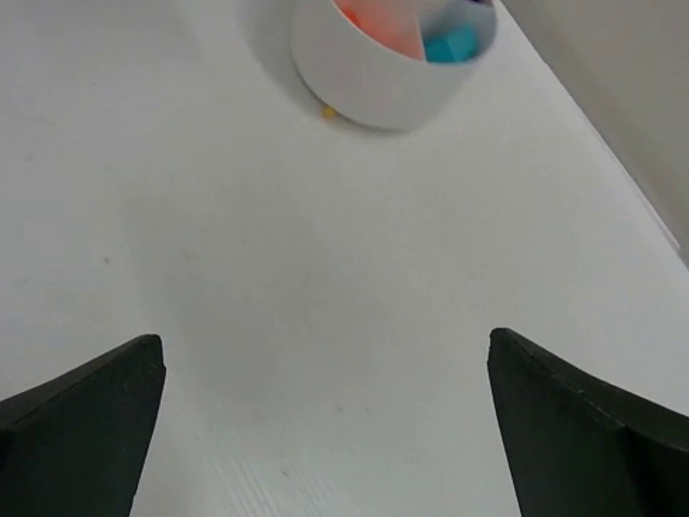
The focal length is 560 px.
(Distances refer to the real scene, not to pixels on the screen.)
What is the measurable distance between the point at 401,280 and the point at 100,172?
0.221 m

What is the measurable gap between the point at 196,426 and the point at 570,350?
29.6 centimetres

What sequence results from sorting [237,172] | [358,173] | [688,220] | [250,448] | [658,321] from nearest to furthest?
[250,448], [237,172], [358,173], [658,321], [688,220]

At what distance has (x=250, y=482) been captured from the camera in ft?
1.059

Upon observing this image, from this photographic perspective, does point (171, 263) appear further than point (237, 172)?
No

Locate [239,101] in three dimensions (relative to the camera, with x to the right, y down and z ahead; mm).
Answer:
(-81, -120, 432)

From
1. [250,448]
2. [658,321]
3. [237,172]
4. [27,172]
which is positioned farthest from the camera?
[658,321]

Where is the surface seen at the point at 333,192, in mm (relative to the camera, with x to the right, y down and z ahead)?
(-9, -50, 429)

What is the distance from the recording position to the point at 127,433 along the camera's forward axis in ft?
0.402

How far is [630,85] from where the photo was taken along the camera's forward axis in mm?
566

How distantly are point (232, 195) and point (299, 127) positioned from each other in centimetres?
8.7

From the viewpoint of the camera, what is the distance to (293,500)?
0.327 meters

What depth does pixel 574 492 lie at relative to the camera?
0.092 m

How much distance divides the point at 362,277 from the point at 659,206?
0.361 meters

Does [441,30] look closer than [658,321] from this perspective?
Yes

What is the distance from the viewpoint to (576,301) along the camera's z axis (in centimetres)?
47.2

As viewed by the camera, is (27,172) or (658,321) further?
(658,321)

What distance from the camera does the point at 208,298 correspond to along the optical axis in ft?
1.181

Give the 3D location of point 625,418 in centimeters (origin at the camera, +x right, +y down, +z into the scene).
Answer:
(4.3, 2.4, 8.5)

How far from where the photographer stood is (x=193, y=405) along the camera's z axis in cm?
33.0

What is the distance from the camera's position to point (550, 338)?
0.445 m

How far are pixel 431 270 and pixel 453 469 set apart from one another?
14.5 centimetres

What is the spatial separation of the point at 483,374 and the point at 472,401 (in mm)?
23
